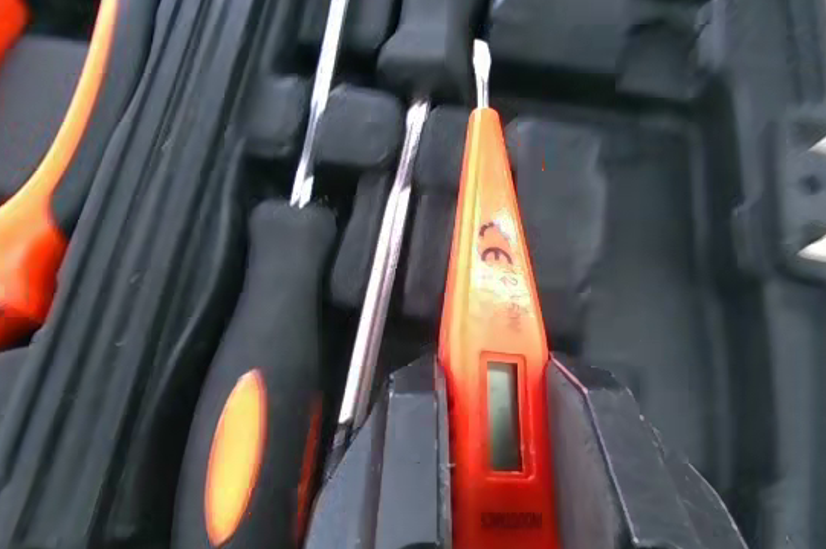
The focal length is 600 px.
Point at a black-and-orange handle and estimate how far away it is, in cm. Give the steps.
Location: (249, 459)
Endpoints: (197, 405), (318, 422)
Span in pixels = sqrt((318 - 197)^2 + (422 - 405)^2) = 122 px
True span: about 2.2 cm
Distance from the camera = focal length * true span / span in pixels = 600 * 2.2 / 122 = 10.8 cm
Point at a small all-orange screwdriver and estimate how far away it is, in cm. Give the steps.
Location: (493, 353)
Endpoints: (442, 365), (547, 362)
Span in pixels = sqrt((547 - 442)^2 + (365 - 362)^2) = 105 px
True span: about 1.6 cm
Distance from the camera = focal length * true span / span in pixels = 600 * 1.6 / 105 = 9.1 cm
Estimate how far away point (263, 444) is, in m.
0.11
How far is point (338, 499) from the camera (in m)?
0.07
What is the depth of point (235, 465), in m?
0.11
